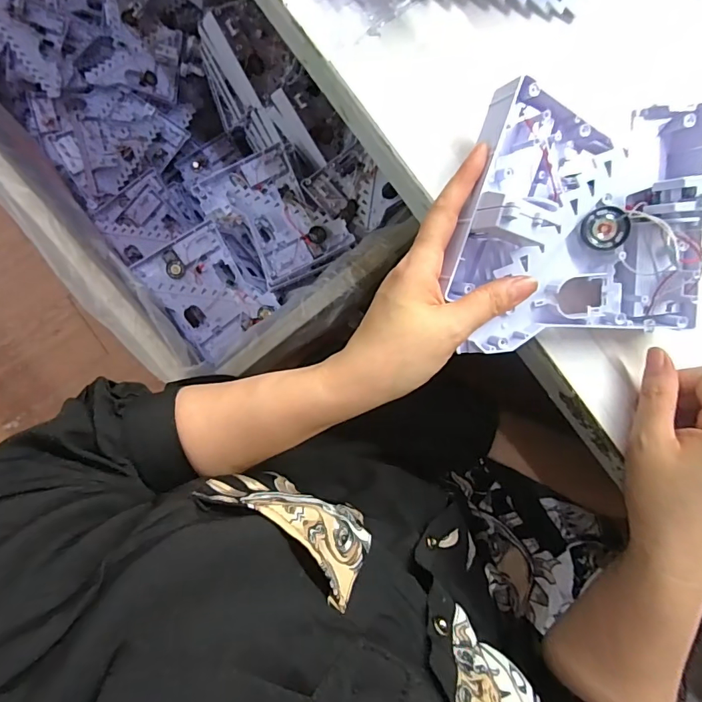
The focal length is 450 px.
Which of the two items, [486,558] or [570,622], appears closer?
[570,622]

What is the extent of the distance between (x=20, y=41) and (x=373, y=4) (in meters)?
0.76

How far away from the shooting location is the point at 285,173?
0.64 meters

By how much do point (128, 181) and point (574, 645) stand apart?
884mm

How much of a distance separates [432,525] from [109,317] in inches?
17.89

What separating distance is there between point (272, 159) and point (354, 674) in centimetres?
62.4

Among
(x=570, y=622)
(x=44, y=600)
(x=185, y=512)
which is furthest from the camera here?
(x=570, y=622)

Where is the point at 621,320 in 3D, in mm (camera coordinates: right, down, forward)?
(165, -20, 291)

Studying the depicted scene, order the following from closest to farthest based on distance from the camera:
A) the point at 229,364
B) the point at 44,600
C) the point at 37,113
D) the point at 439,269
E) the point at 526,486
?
the point at 44,600
the point at 439,269
the point at 526,486
the point at 229,364
the point at 37,113

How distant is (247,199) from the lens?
0.62 m

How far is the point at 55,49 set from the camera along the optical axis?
0.73m

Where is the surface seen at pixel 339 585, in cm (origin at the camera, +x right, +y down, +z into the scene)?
(-0.8, 12.5, 24.7)

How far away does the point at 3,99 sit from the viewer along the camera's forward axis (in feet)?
2.49

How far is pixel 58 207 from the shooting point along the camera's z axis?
1.793 ft

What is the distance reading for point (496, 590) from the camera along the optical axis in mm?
437

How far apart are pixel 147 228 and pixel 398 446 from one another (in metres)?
0.58

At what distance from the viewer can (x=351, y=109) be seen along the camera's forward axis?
0.30m

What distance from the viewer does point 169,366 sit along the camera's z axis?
0.55 m

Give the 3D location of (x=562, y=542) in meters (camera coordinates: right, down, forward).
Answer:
(0.229, 0.208, 0.527)

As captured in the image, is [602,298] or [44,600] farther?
[602,298]

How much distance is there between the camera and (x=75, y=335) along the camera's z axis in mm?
898

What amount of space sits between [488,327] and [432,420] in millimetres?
240
